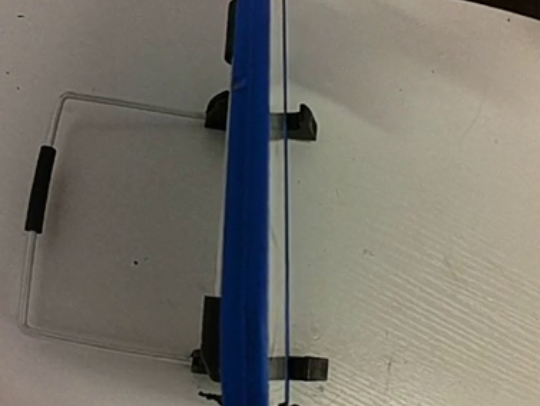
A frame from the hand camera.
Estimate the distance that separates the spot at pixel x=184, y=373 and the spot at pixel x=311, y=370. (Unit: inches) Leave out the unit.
2.8
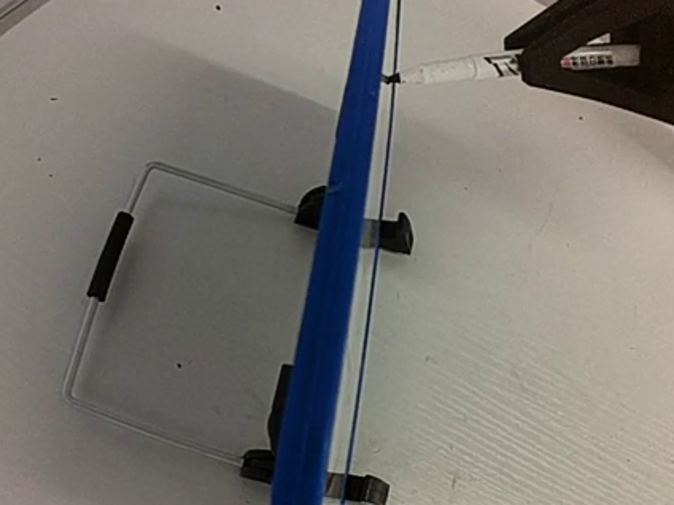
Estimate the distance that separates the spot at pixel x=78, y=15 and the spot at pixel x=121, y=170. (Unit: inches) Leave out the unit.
7.5
